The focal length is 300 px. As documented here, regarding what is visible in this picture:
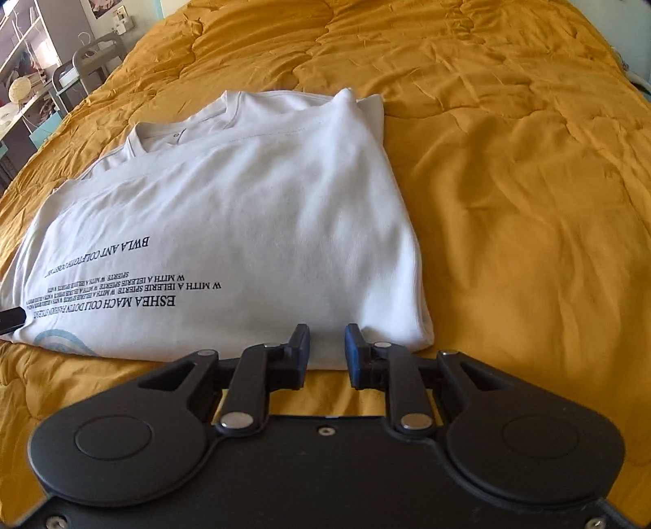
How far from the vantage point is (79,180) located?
1.144ft

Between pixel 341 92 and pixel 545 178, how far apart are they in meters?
0.21

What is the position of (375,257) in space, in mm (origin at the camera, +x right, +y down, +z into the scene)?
(26, -3, 158)

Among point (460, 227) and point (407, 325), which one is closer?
point (407, 325)

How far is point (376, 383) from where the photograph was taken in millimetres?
90

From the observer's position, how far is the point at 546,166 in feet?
0.62

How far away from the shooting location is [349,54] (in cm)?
42.8

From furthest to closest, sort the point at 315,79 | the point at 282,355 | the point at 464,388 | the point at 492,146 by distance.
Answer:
the point at 315,79 → the point at 492,146 → the point at 282,355 → the point at 464,388

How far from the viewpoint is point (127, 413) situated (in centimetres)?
5.0

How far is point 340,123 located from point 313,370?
20.0cm

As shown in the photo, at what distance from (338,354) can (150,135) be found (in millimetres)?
425

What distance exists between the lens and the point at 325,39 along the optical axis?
20.52 inches

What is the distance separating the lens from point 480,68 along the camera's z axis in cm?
31.9

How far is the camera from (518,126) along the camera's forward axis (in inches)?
9.18

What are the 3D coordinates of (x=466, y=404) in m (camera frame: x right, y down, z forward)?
(0.033, 0.033, 0.060)

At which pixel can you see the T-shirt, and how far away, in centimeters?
(265,204), 19.3 centimeters

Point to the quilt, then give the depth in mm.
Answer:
(509,183), 184 mm

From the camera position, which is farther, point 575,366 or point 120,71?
point 120,71

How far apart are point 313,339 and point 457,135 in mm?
208
